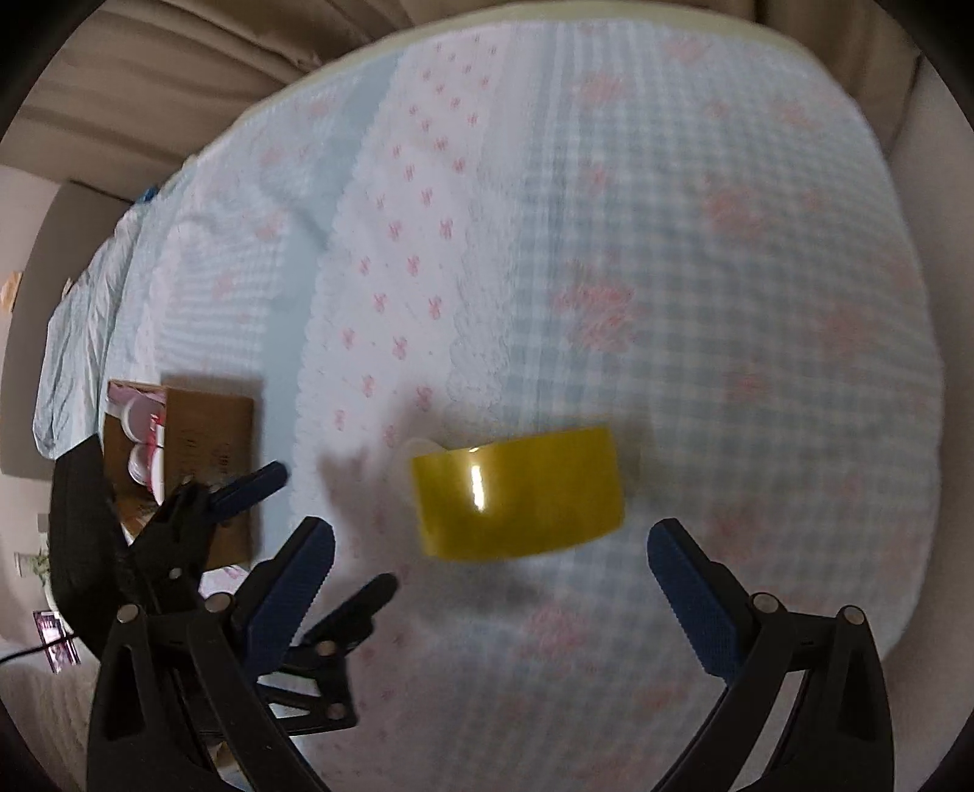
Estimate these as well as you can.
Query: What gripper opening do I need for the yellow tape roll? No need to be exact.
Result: Approx. 4 cm.
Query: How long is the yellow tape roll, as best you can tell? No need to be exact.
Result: Approx. 8 cm.
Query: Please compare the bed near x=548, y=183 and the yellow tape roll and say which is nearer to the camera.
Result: The yellow tape roll.
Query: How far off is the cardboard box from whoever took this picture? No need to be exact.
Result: Approx. 25 cm.
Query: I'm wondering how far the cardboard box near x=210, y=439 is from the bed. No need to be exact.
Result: Approx. 32 cm.
